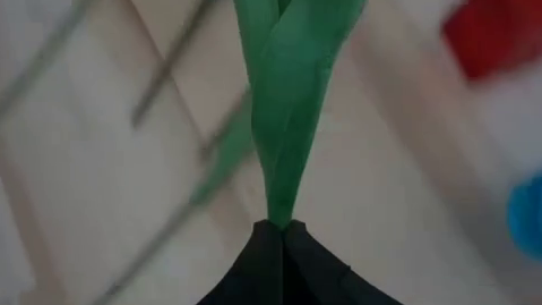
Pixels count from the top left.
The actual distance between the spot at pixel [346, 163] and the spot at pixel [449, 289] is close to 9.5 cm.
Out of the spot at pixel [449, 289] and the spot at pixel [137, 76], the one further from the camera is the spot at pixel [137, 76].
The spot at pixel [137, 76] and the spot at pixel [140, 145] are 5.2 cm apart.
The spot at pixel [302, 185] is at a depth of 23.7 cm.
